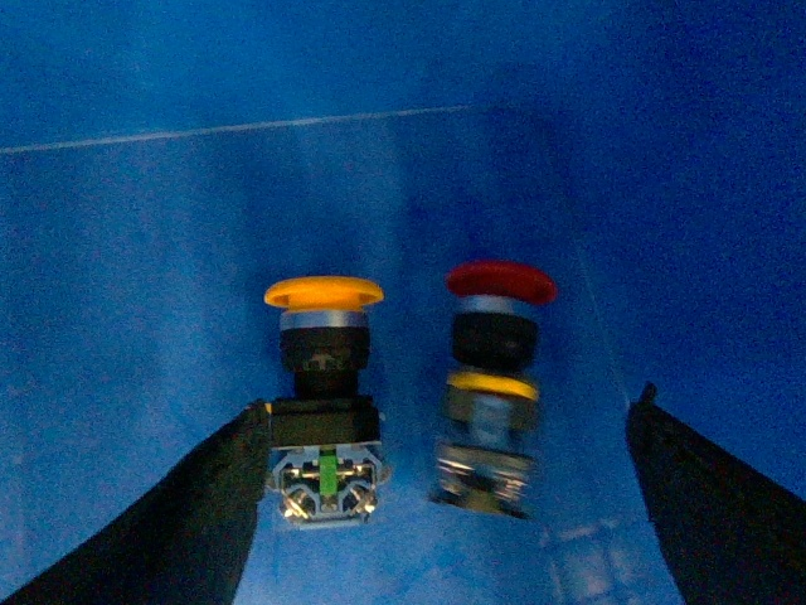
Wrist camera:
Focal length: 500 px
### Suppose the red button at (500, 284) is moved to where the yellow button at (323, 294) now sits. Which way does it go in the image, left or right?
Left.

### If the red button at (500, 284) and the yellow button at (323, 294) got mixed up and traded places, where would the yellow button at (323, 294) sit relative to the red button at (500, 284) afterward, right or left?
Right.

